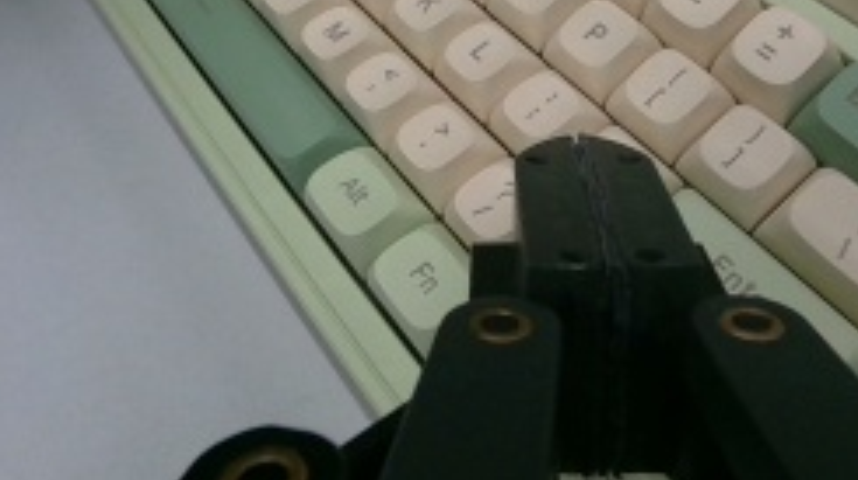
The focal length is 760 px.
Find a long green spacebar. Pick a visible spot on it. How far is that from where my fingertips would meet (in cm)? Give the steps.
Where the fingertips would meet: at (569, 208), depth ≈ 11.2 cm
Long green spacebar: at (302, 131), depth ≈ 15.6 cm
Ahead = object depth - fingertip depth = 15.6 - 11.2 = 4.4 cm
Right of the fingertips ≈ -5.1 cm
Down from the fingertips ≈ -1.3 cm
Total distance = √(ahead² + right² + down²) = √(4.4² + (-5.1)² + (-1.3)²) = 6.9 cm
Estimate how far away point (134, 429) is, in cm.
15.7
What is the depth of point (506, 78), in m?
0.15
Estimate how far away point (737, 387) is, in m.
0.06
